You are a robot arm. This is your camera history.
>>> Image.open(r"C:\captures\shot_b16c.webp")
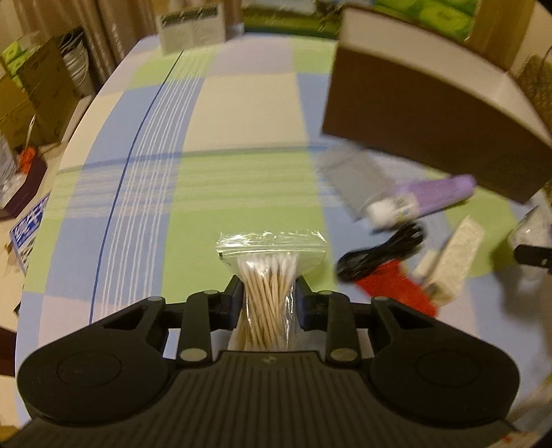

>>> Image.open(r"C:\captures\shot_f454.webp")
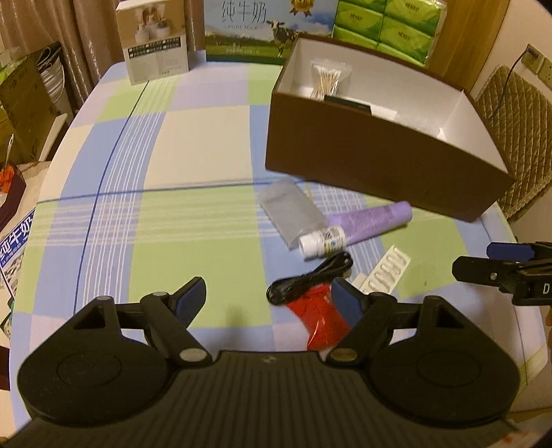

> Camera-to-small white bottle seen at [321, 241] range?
The small white bottle seen at [321, 241] sits about 259 millimetres away.
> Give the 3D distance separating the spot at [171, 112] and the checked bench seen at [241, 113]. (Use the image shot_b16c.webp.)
Just about 100 millimetres.
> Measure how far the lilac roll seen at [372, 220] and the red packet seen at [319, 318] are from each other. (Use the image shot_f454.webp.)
That's roughly 138 millimetres.
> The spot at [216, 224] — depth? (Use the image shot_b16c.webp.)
Somewhere near 235 millimetres.
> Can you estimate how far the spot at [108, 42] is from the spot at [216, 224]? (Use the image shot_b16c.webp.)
About 1508 millimetres apart.
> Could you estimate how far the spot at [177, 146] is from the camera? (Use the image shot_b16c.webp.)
The depth is 284 millimetres.
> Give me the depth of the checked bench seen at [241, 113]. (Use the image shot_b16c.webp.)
About 312 millimetres from the camera.
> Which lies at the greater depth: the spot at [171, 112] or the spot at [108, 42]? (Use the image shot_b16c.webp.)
That would be the spot at [108, 42].
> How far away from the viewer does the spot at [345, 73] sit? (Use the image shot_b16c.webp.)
I'd say 210 millimetres.
